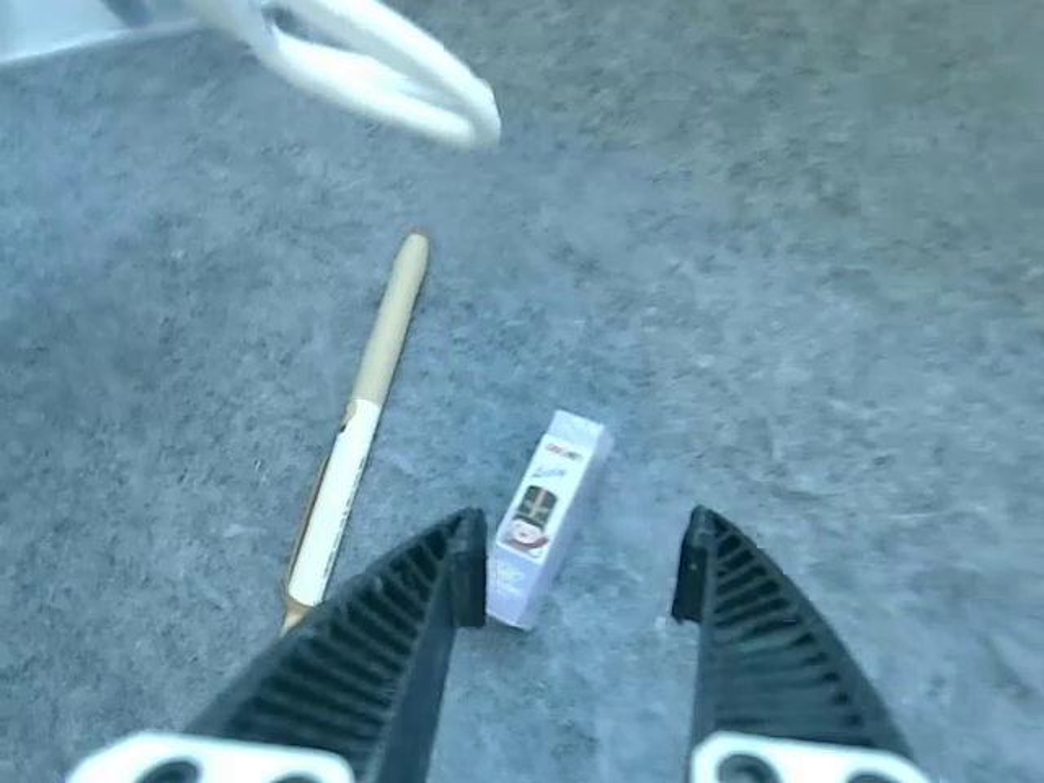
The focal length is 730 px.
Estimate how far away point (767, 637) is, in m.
0.095
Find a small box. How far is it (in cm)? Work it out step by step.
Position in the image: (548, 506)
Edge pixels: (496, 619), (590, 421)
Span in the image = sqrt((590 - 496)^2 + (619 - 421)^2) = 219 px
Real span ≈ 6.0 cm
Depth = focal length * real span / span in the image = 730 * 6.0 / 219 = 20.0 cm
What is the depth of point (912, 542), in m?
0.191
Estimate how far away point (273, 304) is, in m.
0.275
